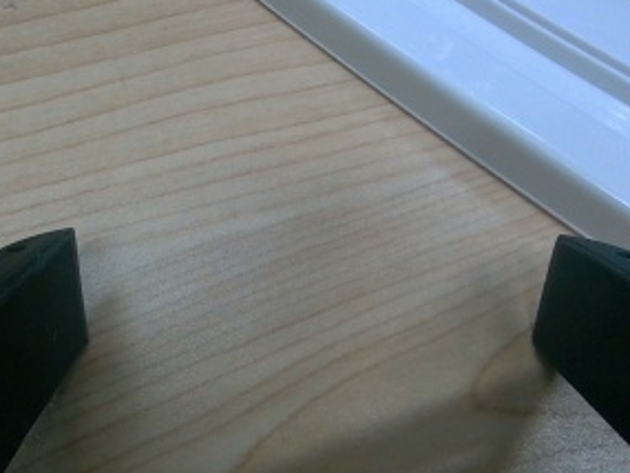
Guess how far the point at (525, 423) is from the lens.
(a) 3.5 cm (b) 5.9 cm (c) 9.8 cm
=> c
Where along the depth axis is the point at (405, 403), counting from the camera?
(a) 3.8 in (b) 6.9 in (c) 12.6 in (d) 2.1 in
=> a
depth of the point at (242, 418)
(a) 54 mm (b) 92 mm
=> b
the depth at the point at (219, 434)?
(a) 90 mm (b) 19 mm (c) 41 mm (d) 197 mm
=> a
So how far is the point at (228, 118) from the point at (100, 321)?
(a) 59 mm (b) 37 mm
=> a
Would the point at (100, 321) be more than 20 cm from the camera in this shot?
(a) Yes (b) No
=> b
